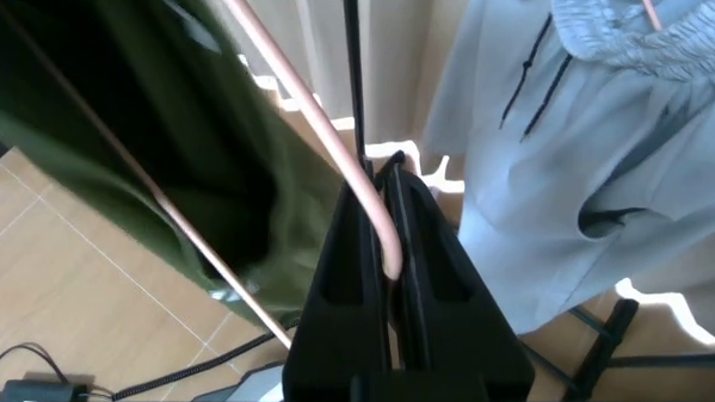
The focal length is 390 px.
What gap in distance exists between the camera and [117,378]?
1.064 meters

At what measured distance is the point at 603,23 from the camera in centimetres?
29.1

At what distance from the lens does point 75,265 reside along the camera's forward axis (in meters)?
1.195

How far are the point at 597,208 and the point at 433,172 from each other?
0.878 metres

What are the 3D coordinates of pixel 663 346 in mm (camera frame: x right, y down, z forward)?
(770, 367, 977)

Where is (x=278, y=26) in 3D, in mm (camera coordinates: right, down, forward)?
(-187, -414, 920)

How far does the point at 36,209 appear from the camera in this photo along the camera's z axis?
127.5 centimetres

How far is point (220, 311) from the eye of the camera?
3.629 ft

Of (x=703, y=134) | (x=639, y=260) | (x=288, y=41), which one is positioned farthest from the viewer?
(x=288, y=41)

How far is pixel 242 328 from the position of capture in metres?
1.085

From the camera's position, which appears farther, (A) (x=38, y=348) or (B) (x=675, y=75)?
(A) (x=38, y=348)

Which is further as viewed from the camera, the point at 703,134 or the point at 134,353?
the point at 134,353

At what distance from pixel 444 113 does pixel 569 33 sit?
0.488m

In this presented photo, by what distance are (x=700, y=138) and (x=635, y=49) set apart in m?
0.063

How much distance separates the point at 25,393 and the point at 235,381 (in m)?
0.566

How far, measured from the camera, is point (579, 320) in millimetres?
1016

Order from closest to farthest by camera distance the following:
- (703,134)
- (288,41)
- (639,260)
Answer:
(703,134)
(639,260)
(288,41)

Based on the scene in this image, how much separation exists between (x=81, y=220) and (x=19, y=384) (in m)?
0.484

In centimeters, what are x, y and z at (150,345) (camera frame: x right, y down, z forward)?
(-58.3, 40.9, 108.7)

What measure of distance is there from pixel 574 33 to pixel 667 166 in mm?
121

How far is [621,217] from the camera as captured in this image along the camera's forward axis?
29.1cm

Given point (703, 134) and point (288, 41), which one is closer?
point (703, 134)

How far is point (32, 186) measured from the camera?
1.306m
